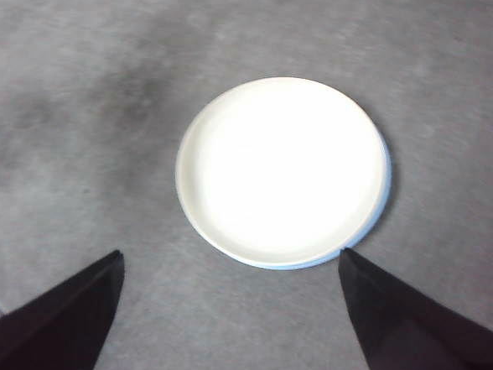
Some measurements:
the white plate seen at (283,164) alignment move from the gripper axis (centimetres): right 5.5, down 6.7
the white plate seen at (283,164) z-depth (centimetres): 40.2
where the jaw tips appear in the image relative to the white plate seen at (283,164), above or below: below
